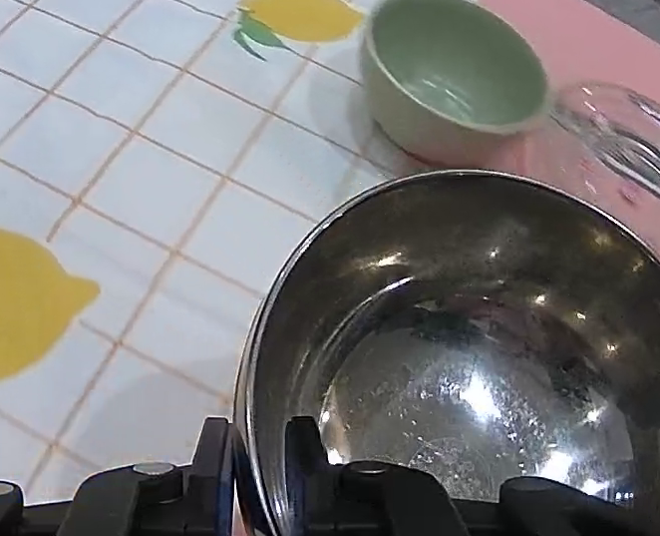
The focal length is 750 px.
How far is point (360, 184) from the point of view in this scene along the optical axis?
35.2 centimetres

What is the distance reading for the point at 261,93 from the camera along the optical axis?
36.6 centimetres

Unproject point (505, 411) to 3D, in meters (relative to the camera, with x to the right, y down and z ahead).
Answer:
(0.045, 0.036, 0.184)

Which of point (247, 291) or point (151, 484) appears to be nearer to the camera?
point (151, 484)

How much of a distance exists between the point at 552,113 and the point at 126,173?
0.24 metres

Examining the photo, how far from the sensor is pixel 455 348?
0.613ft

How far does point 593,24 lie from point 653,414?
15.48 inches

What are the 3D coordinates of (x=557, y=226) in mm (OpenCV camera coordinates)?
(58, -11, 184)

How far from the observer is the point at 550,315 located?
190 millimetres

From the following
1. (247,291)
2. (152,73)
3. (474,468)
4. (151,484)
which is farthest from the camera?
(152,73)

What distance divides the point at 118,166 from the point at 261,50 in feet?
0.36

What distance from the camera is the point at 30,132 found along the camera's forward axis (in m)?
0.32

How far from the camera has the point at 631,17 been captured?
1280 millimetres

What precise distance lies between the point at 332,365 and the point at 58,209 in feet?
0.58

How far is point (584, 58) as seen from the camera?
464 mm

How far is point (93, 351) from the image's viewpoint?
273mm

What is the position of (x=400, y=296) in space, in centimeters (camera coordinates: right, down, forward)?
(1.7, 0.7, 18.3)

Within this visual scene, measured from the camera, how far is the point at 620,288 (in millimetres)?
185

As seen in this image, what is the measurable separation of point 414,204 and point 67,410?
159 millimetres

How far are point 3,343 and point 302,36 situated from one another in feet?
0.76

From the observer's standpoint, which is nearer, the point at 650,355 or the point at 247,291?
the point at 650,355

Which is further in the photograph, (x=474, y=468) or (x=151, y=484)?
(x=474, y=468)

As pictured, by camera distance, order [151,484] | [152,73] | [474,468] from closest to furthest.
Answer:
[151,484], [474,468], [152,73]
